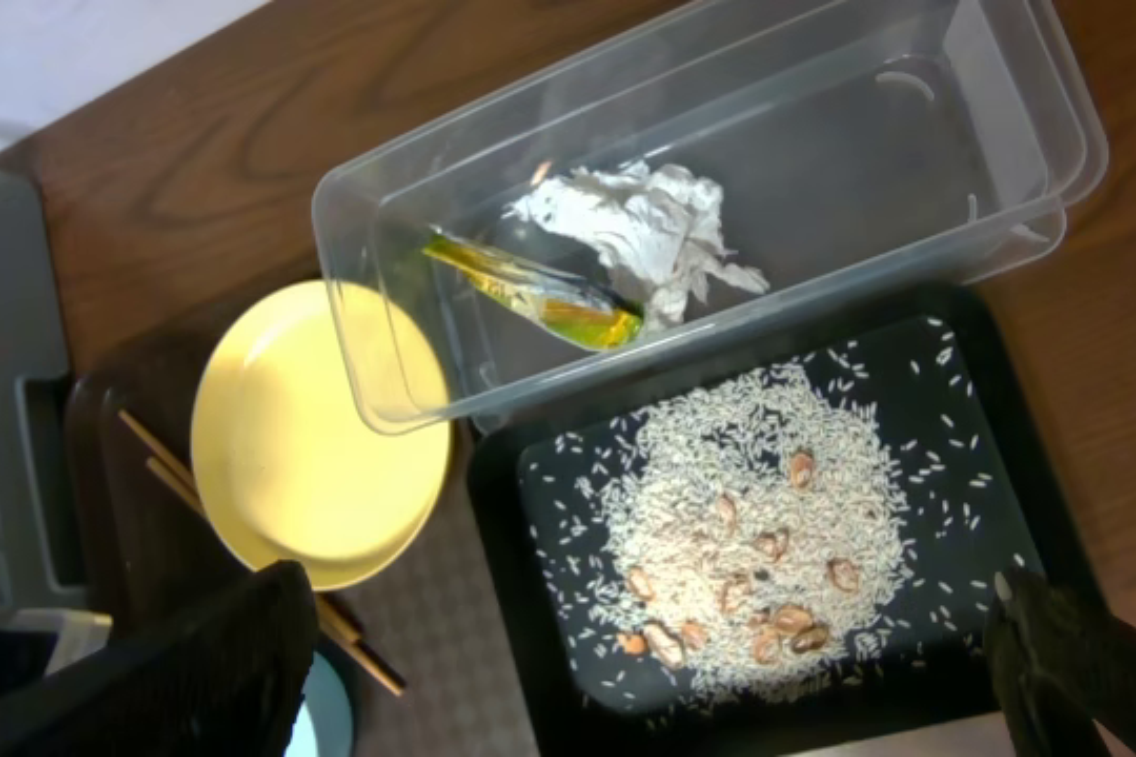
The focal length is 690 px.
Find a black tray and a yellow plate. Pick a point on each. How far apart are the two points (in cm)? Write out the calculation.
Black tray: at (888, 333), depth ≈ 34.8 cm
Yellow plate: at (318, 486), depth ≈ 42.7 cm
Offset in the image plane ≈ 34.1 cm
Depth offset = 42.7 − 34.8 = 7.9 cm
Straight-line distance = √(offset in the image plane² + depth offset²) = √(34.1² + 7.9²) = 35.0 cm
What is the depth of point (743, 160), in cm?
37.5
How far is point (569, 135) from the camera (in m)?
0.362
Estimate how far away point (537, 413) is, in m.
0.388
